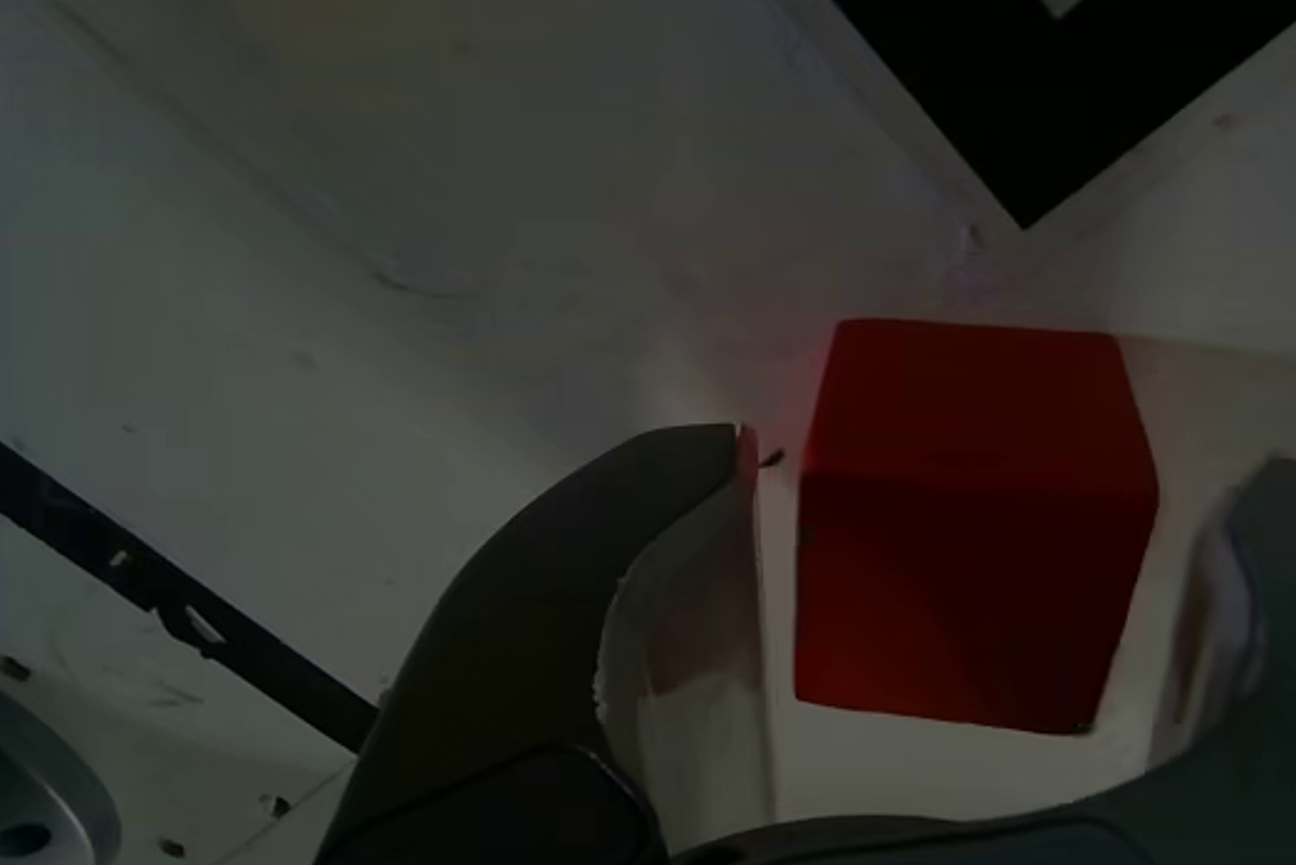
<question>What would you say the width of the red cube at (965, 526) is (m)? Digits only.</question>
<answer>0.038</answer>
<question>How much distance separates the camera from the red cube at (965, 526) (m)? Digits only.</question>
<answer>0.107</answer>
